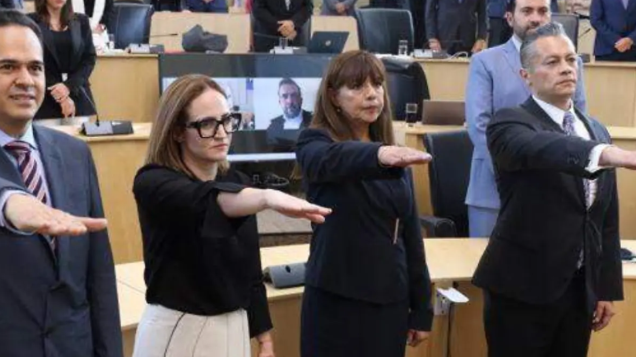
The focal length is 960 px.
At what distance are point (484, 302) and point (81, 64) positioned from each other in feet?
9.47

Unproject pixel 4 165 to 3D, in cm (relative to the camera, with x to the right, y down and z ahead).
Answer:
(-55, -2, 164)

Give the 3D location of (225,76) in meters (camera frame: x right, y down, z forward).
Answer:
(-0.53, -0.59, 5.49)

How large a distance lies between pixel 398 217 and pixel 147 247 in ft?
2.18

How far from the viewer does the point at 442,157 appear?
4.06 metres

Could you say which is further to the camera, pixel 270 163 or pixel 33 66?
pixel 270 163

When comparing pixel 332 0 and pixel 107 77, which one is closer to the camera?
pixel 107 77

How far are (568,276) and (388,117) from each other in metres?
0.64

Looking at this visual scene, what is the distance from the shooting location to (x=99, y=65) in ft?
19.8

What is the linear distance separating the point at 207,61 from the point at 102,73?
89 cm

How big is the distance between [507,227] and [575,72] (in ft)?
1.48

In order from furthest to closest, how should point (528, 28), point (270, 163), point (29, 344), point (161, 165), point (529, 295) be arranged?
point (270, 163)
point (528, 28)
point (529, 295)
point (161, 165)
point (29, 344)

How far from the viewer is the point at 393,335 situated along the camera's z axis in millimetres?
2403

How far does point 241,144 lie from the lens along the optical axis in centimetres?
544

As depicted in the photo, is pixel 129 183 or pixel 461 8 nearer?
pixel 129 183

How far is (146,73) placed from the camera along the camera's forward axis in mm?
6173

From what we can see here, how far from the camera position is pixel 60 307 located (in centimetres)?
169

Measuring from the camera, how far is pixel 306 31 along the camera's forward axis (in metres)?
7.41

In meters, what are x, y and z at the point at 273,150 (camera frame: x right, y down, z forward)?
(-0.26, -0.16, 5.55)

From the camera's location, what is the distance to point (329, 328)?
2396 mm

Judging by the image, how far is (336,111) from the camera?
239cm

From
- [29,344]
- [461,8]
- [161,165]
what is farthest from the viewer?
[461,8]

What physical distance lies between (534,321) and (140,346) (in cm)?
109
